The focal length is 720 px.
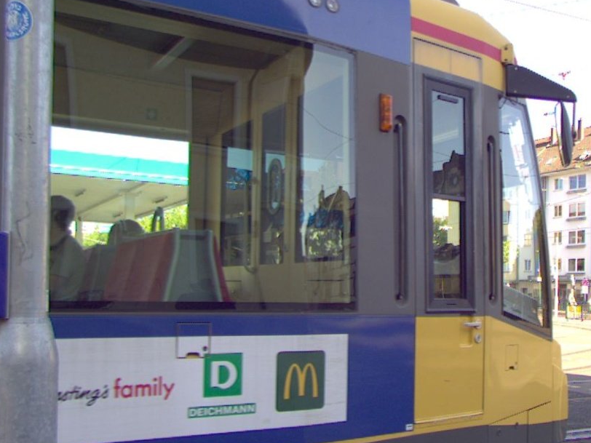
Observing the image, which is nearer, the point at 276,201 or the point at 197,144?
the point at 276,201

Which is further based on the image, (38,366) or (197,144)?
(197,144)

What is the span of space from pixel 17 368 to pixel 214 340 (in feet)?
2.62

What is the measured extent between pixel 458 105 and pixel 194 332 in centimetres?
233

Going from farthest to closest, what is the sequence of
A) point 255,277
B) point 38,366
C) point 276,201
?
point 255,277, point 276,201, point 38,366

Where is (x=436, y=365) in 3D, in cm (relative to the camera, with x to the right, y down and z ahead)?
(79, 77, 391)

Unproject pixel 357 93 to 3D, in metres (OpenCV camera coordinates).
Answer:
(0.32, -0.63, 3.74)

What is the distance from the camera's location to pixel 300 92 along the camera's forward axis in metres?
3.56

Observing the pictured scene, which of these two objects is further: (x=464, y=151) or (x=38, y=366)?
(x=464, y=151)

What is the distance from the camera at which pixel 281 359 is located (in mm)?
3336

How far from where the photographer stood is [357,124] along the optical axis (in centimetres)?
372

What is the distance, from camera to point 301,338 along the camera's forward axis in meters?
3.43

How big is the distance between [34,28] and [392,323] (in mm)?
2494

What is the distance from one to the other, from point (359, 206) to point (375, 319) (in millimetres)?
576

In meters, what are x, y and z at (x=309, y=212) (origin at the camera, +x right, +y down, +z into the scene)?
(0.07, -0.04, 3.50)

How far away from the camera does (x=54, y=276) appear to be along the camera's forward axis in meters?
2.95

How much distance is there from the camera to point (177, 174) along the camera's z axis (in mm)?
5547

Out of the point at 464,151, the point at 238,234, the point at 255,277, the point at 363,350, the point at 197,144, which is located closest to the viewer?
the point at 363,350

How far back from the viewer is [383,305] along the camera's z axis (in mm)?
3801

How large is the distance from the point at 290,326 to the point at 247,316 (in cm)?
23

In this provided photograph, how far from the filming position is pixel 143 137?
18.9 feet

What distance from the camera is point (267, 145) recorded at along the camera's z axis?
3478mm

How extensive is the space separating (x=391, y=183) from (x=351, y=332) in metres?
0.79
